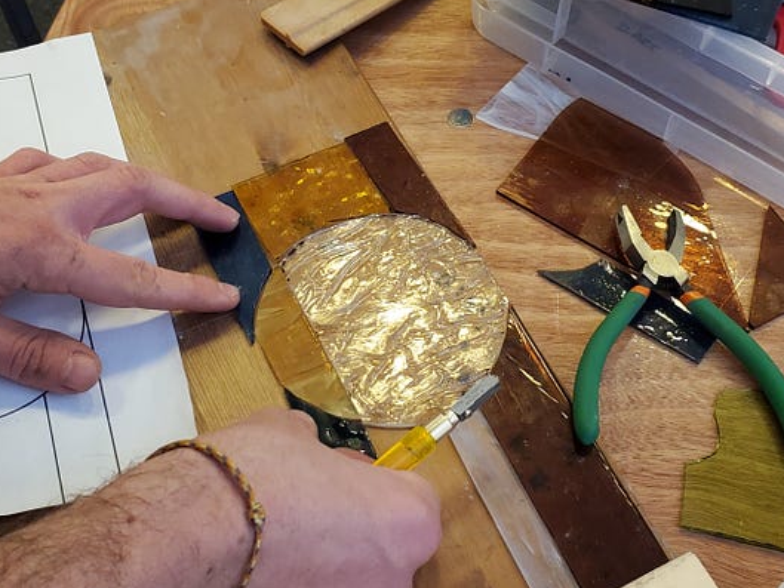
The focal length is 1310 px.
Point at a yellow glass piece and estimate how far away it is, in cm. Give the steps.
Position in the image: (397, 313)
Endpoints: (317, 230), (466, 387)
Span in pixels = sqrt((466 - 317)^2 + (387 - 230)^2) = 216 px
True span: about 12.5 cm
Distance = focal length * true span / span in pixels = 1310 * 12.5 / 216 = 75.8 cm
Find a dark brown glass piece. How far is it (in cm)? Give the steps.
Position in the image: (534, 415)
Endpoints: (374, 126), (627, 579)
Span in pixels = sqrt((627 - 374)^2 + (579 - 126)^2) = 519 px
True span: about 27.6 cm
Distance = focal length * true span / span in pixels = 1310 * 27.6 / 519 = 69.7 cm
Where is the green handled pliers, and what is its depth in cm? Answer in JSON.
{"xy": [701, 308], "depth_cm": 72.5}
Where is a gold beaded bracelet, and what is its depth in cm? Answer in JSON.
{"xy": [251, 519], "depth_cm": 61.2}
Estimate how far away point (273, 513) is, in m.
0.618
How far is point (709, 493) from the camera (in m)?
0.685
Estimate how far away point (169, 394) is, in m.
0.727
